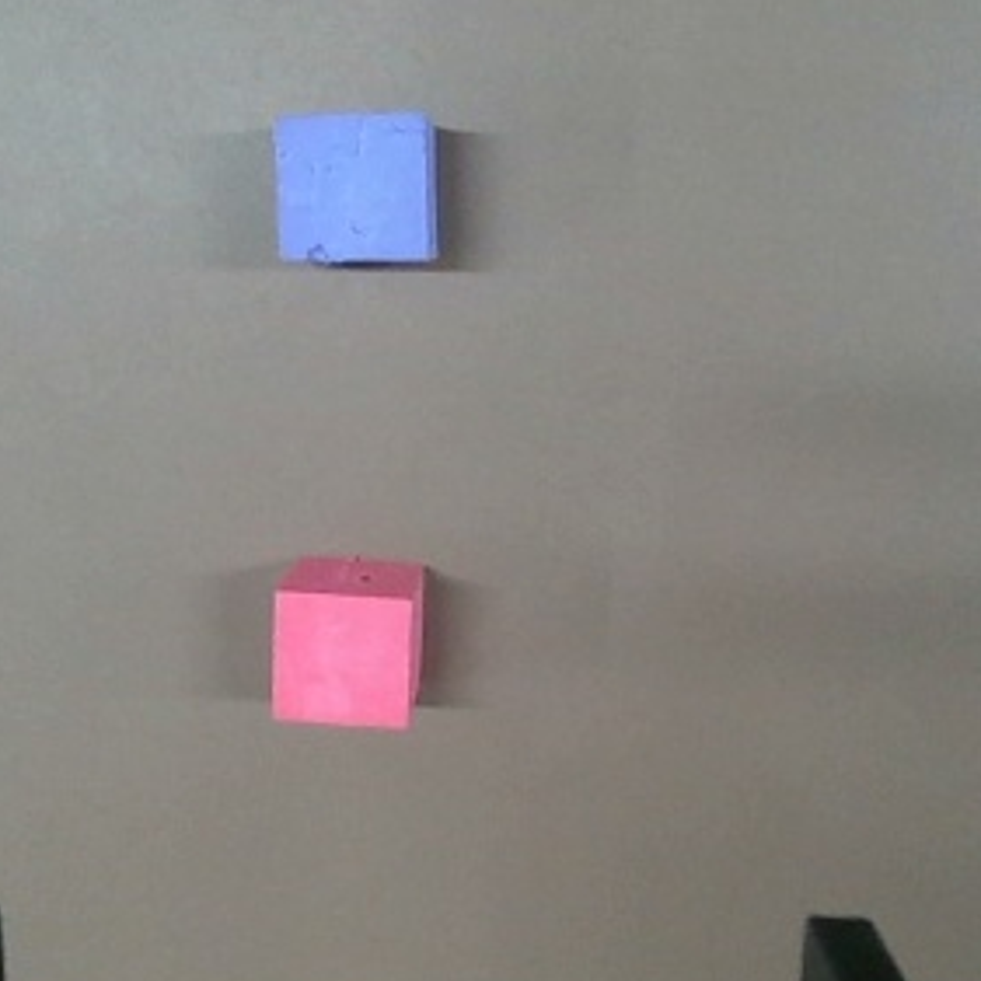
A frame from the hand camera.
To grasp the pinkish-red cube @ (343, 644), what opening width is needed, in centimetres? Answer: Close to 6.7 centimetres.
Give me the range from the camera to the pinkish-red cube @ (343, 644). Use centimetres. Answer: Maybe 58.5 centimetres.
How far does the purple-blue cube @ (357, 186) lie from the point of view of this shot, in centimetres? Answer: Approximately 55.0 centimetres.
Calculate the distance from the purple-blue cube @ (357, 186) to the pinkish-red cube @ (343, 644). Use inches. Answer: Around 7.6 inches, point to point.
